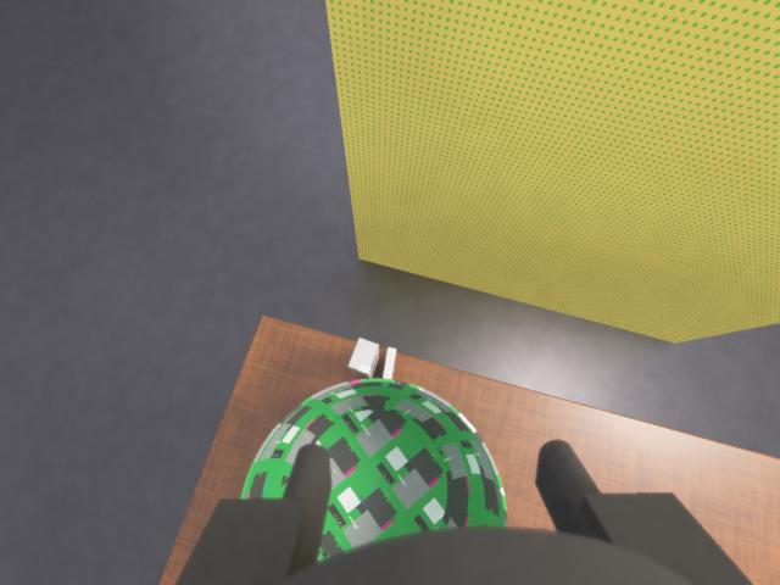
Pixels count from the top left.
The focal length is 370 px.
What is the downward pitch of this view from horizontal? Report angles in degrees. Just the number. 73
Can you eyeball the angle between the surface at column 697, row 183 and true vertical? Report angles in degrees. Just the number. 0
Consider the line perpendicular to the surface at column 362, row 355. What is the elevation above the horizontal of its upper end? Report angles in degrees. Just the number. 90
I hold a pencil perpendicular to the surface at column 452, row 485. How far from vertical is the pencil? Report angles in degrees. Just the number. 59
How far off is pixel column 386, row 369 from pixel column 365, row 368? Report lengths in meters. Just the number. 0.06
